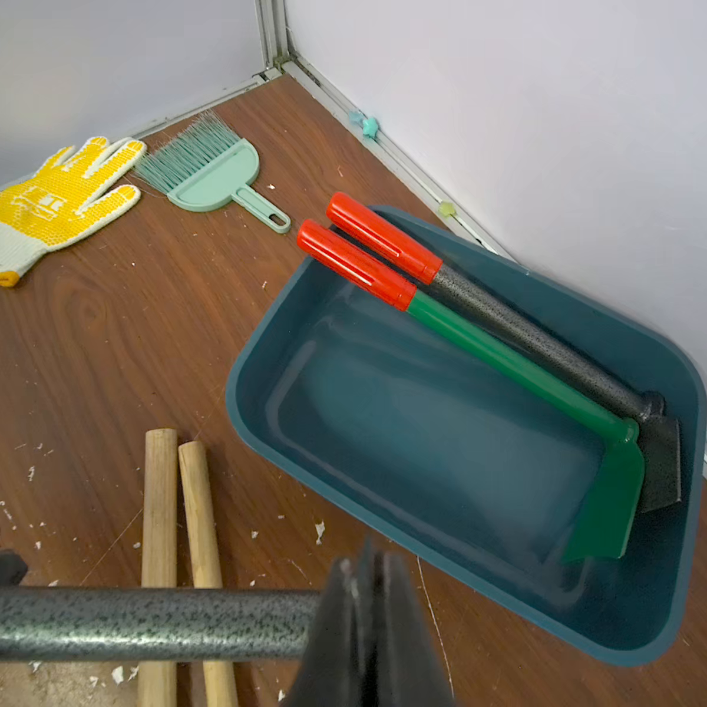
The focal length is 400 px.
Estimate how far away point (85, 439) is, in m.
0.36
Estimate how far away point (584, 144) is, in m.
0.33
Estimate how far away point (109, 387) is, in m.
0.38
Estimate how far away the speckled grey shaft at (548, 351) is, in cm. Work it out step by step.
Actual span ≈ 21.6 cm
Endpoints: (435, 277), (649, 416)
Span in the image = √((649 - 435)² + (416 - 277)²) = 255 px
Distance = focal length × actual span / span in the image = 400 × 21.6 / 255 = 33.9 cm
